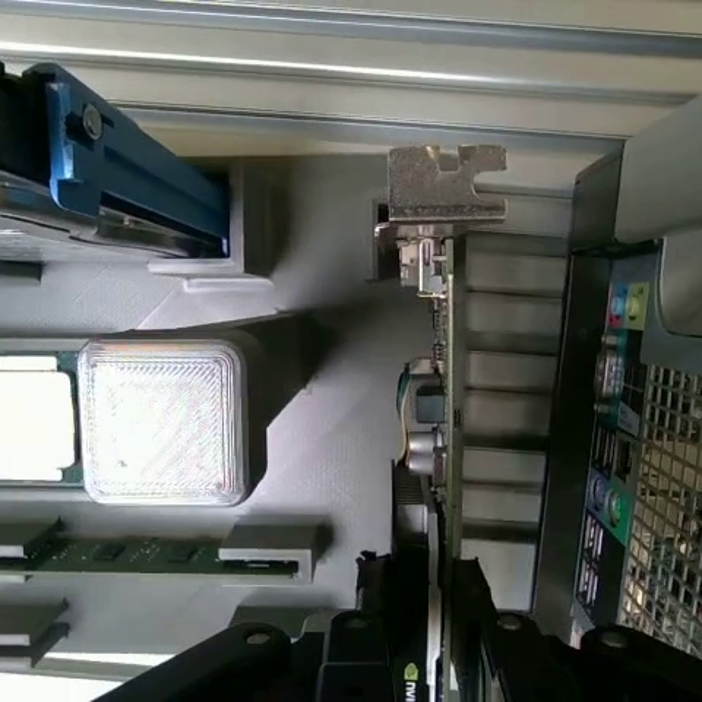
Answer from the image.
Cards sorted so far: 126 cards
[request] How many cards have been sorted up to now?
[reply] So far, 126 cards have been sorted.
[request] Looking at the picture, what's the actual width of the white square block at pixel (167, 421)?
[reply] Approximately 0.027 m
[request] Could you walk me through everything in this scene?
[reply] A black gripper at the bottom holds a circuit board on edge, with a metal bracket at its far end. To the left are a blue part, a clear ridged square piece and some green boards in grey holders, while a computer case with colourful ports and a metal mesh stands on the right. A ridged, pale metallic surface runs along the top.
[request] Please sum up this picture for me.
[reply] A black gripper holds a circuit board with a metal bracket above a grey surface, surrounded by computer parts and part of a computer case.
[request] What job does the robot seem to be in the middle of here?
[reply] It seems to be handling a computer expansion card, holding it upright in its gripper among other computer parts.
